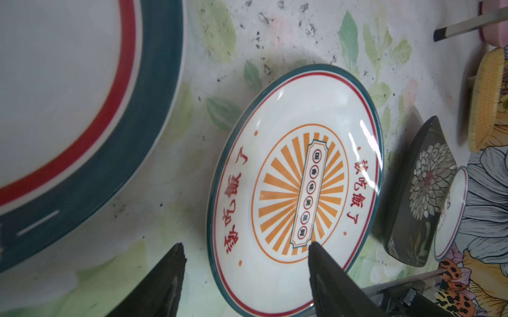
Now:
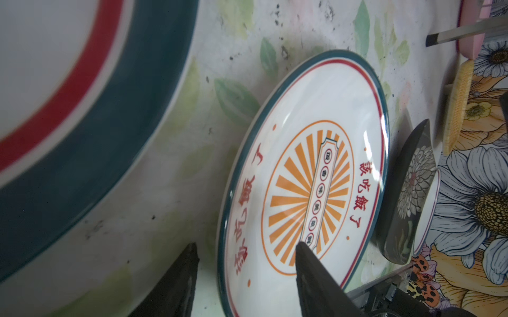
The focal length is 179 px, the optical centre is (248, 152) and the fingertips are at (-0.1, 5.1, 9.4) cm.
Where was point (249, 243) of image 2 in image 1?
[239, 229]
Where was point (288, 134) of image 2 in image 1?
[272, 138]
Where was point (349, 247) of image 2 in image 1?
[347, 242]
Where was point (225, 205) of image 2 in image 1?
[211, 196]
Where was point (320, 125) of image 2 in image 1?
[306, 128]
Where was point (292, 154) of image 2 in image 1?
[278, 155]
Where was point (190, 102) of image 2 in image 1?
[186, 117]
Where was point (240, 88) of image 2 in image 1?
[227, 103]
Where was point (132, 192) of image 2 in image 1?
[144, 185]
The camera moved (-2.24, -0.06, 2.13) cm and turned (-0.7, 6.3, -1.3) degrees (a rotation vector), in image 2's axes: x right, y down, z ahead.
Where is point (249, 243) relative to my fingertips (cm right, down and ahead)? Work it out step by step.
Match in image 1: (239, 229)
Lens distortion: small
Without the rotation = (239, 229) rotated by (0.7, -6.3, 1.3) degrees = (217, 227)
Parallax in x = 217 - 249 = -32 px
Pixels from centre = 217 - 248 = -31 px
Depth = (focal length × move right - pixels from centre × move ahead) / parallax = (179 × (-2.24) - (-31) × 2.13) / (-32) = (-400.96 - (-66.03)) / (-32) = -334.93 / (-32) = 10.5 cm
Right of the camera ≈ 0.1 cm
Down from the camera ≈ 5.0 cm
From the fingertips = (right, down, depth) - fingertips = (0.1, 5.0, 10.5) - (-0.1, 5.1, 9.4) = (0.2, -0.1, 1.1) cm
Between the fingers? maybe
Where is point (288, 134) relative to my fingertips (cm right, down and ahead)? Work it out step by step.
Match in image 1: (272, 138)
Lens distortion: small
Without the rotation = (272, 138) rotated by (0.7, -6.3, 1.3) degrees = (253, 136)
Parallax in x = 253 - 288 = -35 px
Pixels from centre = 253 - 248 = 5 px
Depth = (focal length × move right - pixels from centre × move ahead) / parallax = (179 × (-2.24) - 5 × 2.13) / (-35) = (-400.96 - 10.65) / (-35) = -411.61 / (-35) = 11.8 cm
Right of the camera = (x - centre x) × depth / focal length = (288 - 248) × 11.8 / 179 = 2.6 cm
Down from the camera = (y - centre y) × depth / focal length = (134 - 152) × 11.8 / 179 = -1.2 cm
From the fingertips = (right, down, depth) - fingertips = (2.6, -1.2, 11.8) - (-0.1, 5.1, 9.4) = (2.7, -6.3, 2.4) cm
Between the fingers? no
